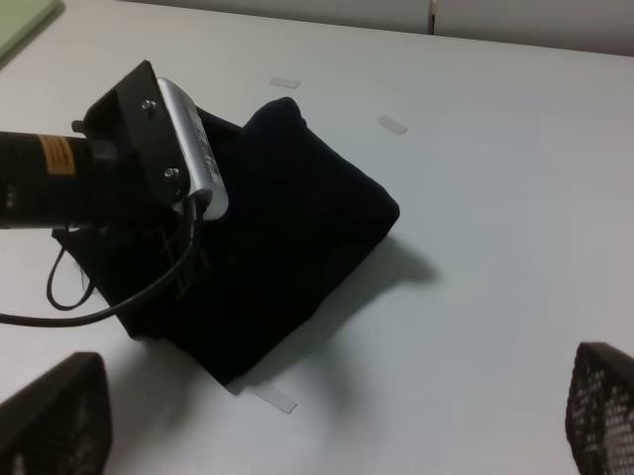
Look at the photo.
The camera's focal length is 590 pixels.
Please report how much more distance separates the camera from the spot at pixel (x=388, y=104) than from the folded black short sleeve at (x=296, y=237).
7.2 inches
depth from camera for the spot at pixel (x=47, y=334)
17.8 inches
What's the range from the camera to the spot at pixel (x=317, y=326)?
17.4 inches
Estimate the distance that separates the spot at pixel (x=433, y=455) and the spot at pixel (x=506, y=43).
19.3 inches
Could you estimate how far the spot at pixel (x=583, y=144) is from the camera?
21.5 inches
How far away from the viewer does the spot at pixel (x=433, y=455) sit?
14.7 inches
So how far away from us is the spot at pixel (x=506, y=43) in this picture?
26.7 inches
